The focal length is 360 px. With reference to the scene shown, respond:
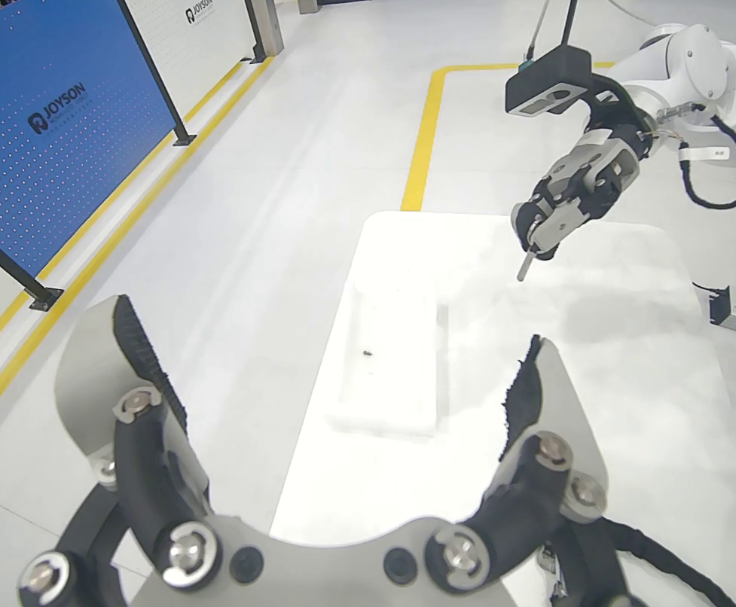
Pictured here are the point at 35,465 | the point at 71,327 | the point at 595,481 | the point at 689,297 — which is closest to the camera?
the point at 595,481

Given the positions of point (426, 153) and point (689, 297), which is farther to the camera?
point (426, 153)

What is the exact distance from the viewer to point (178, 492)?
0.07 meters

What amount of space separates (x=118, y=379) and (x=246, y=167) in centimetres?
240.0

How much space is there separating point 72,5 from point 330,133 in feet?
4.98

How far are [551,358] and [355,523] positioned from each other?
1.447 ft

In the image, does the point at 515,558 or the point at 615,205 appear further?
the point at 615,205

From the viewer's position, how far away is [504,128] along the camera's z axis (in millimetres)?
2166

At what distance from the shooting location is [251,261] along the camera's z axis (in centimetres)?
166.8

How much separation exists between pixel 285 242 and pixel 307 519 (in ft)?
4.71

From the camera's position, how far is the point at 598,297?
2.114 ft

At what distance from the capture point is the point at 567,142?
2027 millimetres

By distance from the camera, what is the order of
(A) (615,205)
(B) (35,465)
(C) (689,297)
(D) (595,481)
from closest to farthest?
(D) (595,481), (C) (689,297), (B) (35,465), (A) (615,205)

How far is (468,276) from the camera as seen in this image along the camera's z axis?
694 mm

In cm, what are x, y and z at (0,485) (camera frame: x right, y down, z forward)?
(-131.6, 65.6, 107.1)

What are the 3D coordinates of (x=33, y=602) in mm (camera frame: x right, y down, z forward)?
(-62, 56, 54)

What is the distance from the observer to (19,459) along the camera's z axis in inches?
44.38

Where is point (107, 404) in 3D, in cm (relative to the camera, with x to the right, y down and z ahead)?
(-6.4, 2.5, 8.1)

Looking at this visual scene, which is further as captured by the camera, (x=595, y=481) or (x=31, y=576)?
(x=595, y=481)

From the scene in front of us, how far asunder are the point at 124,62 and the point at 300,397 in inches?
88.93

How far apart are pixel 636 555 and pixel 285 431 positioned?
0.95 meters

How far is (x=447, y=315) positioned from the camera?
0.65 meters

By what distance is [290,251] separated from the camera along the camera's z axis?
1.69 m
